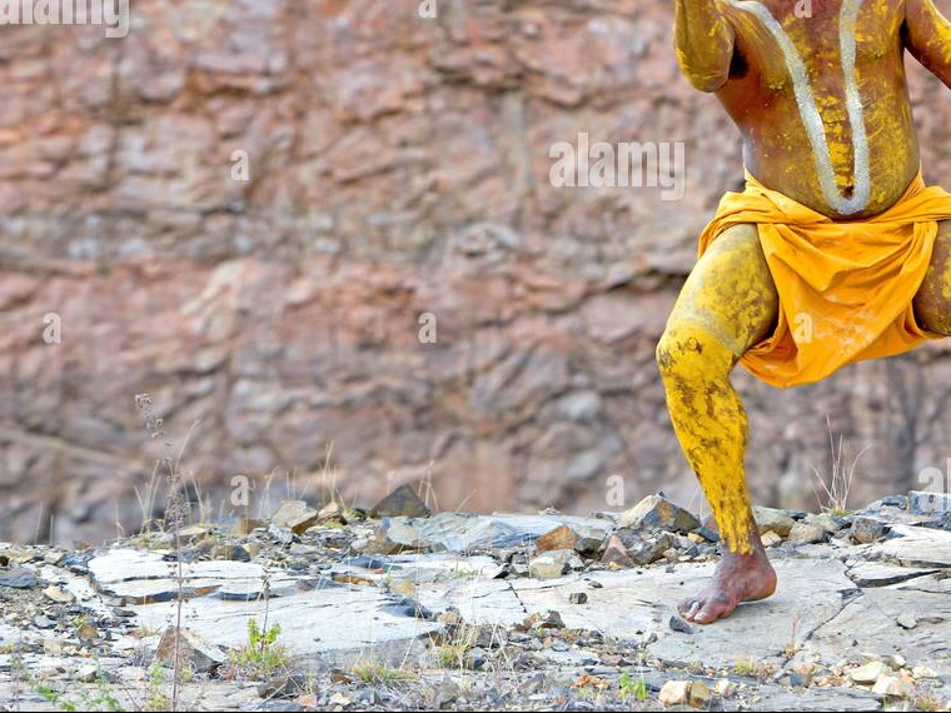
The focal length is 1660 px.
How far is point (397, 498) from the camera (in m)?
6.676
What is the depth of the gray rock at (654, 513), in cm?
584.8
